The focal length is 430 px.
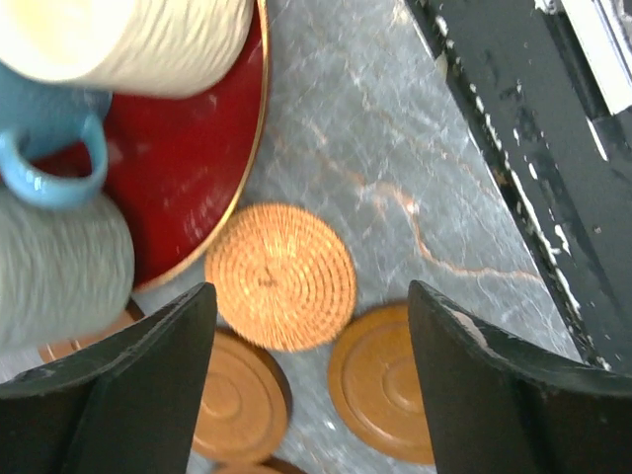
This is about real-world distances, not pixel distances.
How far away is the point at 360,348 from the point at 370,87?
5.82 inches

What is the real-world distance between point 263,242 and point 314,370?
0.305 feet

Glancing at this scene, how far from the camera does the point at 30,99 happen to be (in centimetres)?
19.5

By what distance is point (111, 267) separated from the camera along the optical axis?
246mm

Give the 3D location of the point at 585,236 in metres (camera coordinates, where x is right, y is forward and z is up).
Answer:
(0.133, 0.210, 0.000)

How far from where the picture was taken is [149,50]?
6.88 inches

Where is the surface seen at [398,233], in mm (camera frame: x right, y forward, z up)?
(46, 238, 2)

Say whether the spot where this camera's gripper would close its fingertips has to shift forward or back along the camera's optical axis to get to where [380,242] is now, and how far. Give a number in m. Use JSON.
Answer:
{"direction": "forward", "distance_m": 0.093}

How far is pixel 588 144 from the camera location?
199 mm

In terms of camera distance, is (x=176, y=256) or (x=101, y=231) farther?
(x=176, y=256)

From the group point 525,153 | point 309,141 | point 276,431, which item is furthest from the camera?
point 276,431

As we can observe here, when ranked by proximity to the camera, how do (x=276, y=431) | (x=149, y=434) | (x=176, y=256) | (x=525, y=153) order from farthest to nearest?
(x=276, y=431)
(x=176, y=256)
(x=525, y=153)
(x=149, y=434)

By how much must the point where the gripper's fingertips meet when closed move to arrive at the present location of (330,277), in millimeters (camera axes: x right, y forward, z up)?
(10, 102, -5)

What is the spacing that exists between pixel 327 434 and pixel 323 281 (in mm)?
116

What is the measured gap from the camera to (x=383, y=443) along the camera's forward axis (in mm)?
270

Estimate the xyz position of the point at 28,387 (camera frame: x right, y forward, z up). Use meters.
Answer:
(-0.043, 0.063, -0.023)

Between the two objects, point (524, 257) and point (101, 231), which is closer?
point (524, 257)

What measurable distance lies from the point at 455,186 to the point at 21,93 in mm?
211

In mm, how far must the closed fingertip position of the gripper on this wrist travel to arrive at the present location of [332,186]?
104

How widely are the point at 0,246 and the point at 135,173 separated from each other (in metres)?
0.098

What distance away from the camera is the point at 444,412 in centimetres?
10.5

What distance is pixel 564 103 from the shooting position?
0.197 meters

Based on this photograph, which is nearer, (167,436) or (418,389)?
(167,436)

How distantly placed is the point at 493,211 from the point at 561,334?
7.7 centimetres

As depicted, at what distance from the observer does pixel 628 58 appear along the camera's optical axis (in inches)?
7.20

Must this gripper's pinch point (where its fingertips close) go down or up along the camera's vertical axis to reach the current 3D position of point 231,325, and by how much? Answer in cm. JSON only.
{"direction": "down", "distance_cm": 4.0}

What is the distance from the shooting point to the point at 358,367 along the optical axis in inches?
10.23
